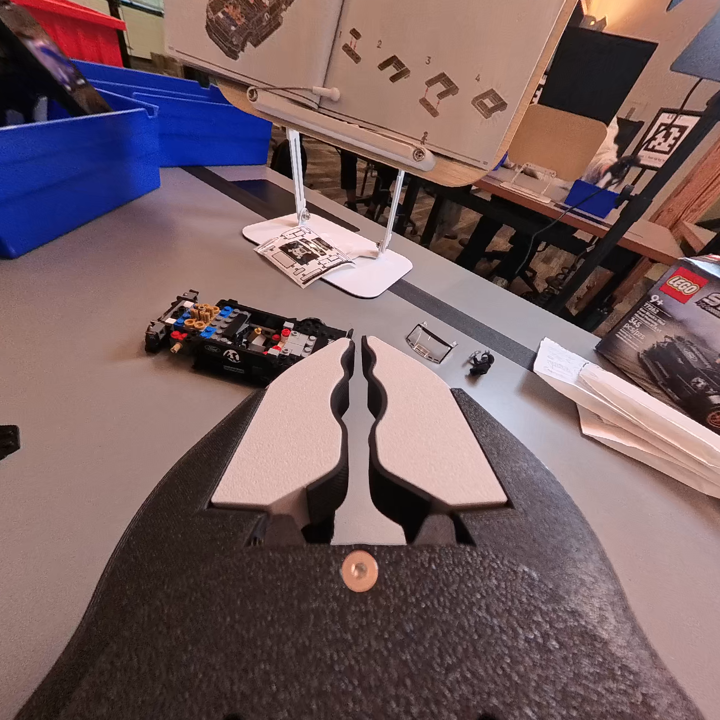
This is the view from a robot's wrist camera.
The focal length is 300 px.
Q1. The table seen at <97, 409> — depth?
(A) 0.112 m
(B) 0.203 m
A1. B

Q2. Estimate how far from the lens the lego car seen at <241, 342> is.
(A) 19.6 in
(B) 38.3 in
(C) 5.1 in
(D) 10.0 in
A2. D

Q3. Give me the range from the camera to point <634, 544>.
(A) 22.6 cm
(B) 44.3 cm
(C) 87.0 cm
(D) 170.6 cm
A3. A

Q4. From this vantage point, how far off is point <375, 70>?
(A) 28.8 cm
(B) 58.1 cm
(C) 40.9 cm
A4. A

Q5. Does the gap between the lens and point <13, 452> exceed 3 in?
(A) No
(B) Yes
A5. B

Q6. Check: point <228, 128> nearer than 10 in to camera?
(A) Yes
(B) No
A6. B

